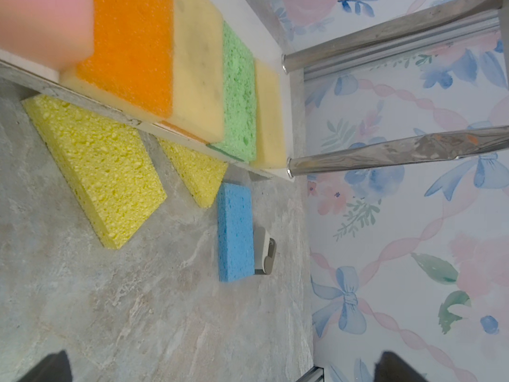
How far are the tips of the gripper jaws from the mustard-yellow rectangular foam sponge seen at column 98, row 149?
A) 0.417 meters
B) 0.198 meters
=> B)
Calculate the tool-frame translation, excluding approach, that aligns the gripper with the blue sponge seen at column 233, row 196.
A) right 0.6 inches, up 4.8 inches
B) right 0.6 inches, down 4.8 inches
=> B)
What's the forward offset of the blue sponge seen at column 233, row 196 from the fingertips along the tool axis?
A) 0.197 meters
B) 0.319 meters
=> B)
